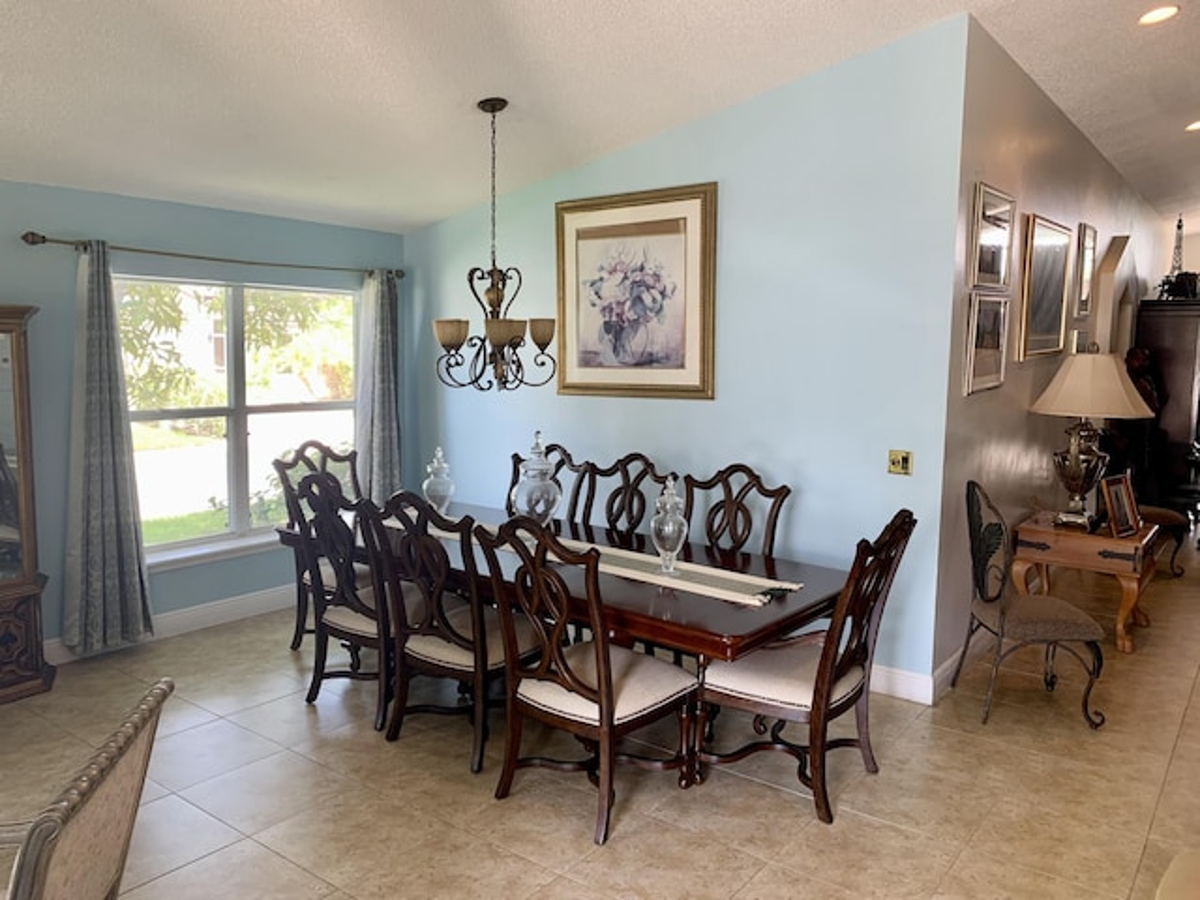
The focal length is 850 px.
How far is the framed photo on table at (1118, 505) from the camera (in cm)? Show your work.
Edge pixels: (1115, 475), (1127, 536)
Actual span ≈ 31.0 cm
Apparent span = √((1127 − 1115)² + (536 − 475)²) = 62 px
Distance from the camera = focal length × actual span ÷ apparent span = 850 × 31.0 ÷ 62 = 425.0 cm
